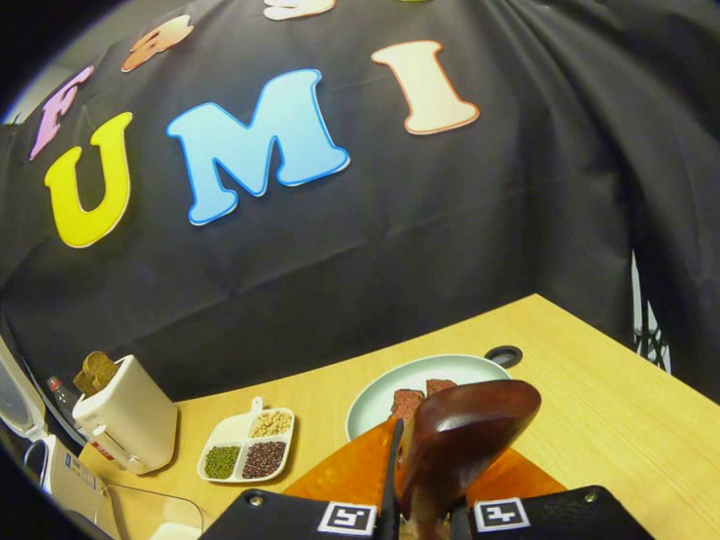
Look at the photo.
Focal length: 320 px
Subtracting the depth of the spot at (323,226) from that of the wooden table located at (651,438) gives -0.440 meters.
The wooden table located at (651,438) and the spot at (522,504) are 0.254 meters apart.
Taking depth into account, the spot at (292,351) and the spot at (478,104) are 0.705 meters apart.
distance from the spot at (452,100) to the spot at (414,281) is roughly 0.445 meters
